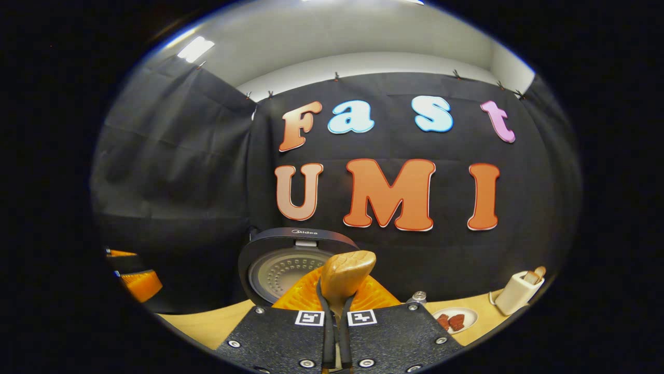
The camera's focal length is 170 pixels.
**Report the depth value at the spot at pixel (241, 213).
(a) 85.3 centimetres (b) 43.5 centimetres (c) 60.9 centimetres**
(a) 85.3 centimetres

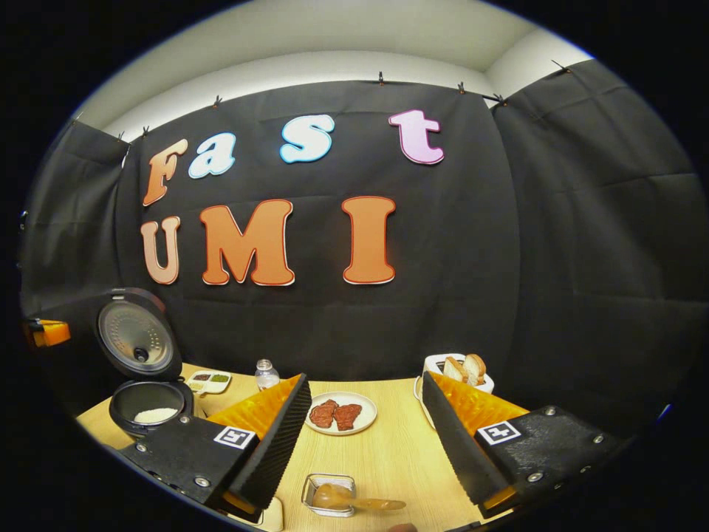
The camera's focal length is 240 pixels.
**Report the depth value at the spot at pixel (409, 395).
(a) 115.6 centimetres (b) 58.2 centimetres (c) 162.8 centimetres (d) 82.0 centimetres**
(b) 58.2 centimetres

